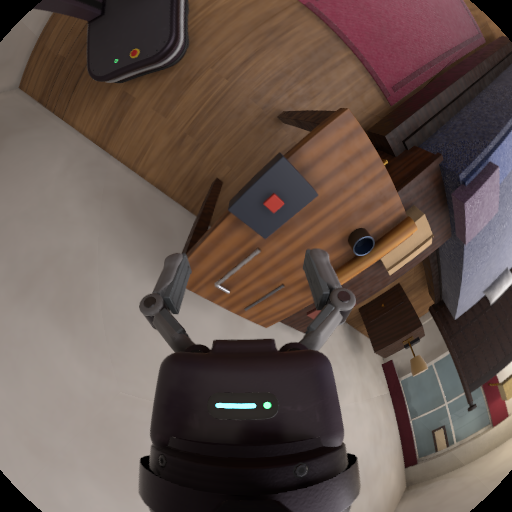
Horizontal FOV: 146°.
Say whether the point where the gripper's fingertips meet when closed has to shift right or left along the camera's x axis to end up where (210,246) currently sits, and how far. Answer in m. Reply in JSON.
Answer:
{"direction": "left", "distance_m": 0.102}

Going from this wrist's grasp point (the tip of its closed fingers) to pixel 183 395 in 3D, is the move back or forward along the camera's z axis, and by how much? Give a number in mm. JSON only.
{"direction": "back", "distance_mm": 76}

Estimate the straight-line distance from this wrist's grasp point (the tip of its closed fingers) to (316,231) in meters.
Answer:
0.36

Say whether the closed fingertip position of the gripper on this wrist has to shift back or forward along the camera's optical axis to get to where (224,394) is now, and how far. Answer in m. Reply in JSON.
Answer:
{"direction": "back", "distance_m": 0.075}

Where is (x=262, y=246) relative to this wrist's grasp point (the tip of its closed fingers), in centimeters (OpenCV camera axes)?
(2.1, -2.5, 35.3)

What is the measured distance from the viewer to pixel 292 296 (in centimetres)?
60.0

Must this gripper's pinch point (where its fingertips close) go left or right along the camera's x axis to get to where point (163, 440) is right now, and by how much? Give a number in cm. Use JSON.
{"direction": "left", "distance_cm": 1.9}

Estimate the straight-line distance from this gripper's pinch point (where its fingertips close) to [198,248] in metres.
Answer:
0.38

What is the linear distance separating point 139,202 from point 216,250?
2.519 ft

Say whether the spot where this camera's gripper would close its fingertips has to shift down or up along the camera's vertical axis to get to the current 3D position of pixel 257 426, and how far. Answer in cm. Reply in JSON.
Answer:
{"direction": "down", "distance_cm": 4.1}

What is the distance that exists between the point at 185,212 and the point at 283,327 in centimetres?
98.0

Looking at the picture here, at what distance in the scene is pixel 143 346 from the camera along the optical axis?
57.1cm

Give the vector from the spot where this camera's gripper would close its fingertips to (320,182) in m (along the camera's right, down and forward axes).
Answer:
(0.135, -0.150, 0.251)

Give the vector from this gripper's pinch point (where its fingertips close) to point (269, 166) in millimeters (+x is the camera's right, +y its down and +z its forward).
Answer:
(29, -156, 202)

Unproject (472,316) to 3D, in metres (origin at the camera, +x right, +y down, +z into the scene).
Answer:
(2.429, 0.679, 1.226)

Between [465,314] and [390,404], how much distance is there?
1.66 meters

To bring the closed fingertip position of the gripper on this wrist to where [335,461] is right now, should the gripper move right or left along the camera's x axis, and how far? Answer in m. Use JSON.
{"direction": "right", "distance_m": 0.025}

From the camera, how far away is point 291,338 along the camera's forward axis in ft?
4.08

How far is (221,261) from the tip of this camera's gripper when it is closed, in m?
0.39

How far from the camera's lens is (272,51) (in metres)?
0.64
